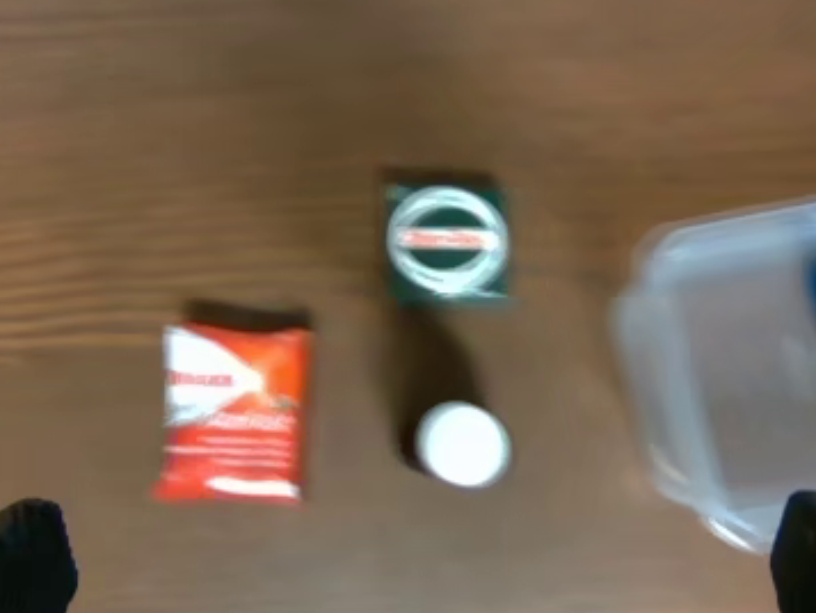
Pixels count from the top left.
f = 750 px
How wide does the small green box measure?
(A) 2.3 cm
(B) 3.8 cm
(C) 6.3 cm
(C) 6.3 cm
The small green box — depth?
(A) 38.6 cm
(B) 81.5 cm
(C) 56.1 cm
(A) 38.6 cm
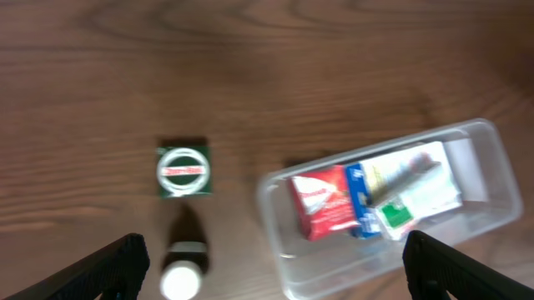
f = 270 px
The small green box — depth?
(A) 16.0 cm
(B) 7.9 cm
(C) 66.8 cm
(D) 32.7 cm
(D) 32.7 cm
